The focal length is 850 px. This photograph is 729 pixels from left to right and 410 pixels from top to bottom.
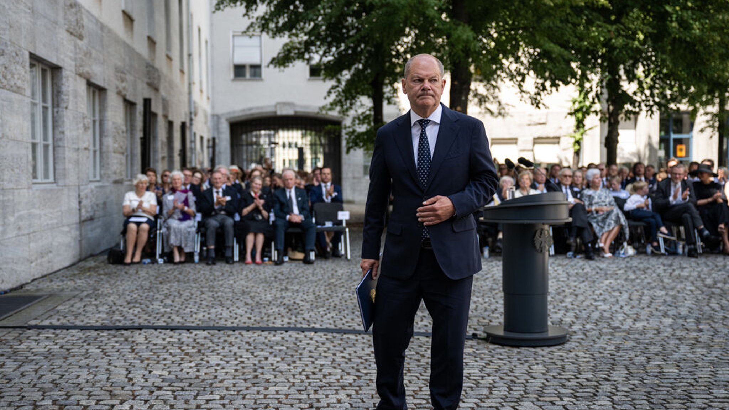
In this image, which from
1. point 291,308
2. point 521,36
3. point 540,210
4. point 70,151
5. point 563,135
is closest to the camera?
point 540,210

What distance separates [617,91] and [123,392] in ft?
60.9

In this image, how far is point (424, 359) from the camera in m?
6.51

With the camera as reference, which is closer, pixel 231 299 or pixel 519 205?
pixel 519 205

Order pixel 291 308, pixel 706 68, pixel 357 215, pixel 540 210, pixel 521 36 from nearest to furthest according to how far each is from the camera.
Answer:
1. pixel 540 210
2. pixel 291 308
3. pixel 521 36
4. pixel 706 68
5. pixel 357 215

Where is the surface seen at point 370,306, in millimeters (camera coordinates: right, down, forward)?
(28, 523, 4383)

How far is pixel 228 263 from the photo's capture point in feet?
45.2

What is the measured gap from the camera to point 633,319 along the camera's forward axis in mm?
8359

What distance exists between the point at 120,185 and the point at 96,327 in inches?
348

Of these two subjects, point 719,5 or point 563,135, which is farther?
point 563,135

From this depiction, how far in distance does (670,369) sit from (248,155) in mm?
32799

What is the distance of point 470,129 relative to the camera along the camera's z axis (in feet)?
13.8

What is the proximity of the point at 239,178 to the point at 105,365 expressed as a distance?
447 inches

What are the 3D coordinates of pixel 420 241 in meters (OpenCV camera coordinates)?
(0.27, 0.18, 4.15)

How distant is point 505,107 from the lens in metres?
30.5

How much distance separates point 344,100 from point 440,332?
19169 mm

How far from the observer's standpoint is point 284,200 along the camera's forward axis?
46.8ft

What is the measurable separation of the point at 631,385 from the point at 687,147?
3336 centimetres

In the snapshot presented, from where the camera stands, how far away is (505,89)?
33.7 metres

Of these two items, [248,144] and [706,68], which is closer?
[706,68]

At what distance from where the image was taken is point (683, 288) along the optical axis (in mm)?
10602

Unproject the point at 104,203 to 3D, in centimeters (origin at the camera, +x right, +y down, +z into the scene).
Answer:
(-457, -2, 1494)

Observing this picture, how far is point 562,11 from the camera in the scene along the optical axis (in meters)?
16.3
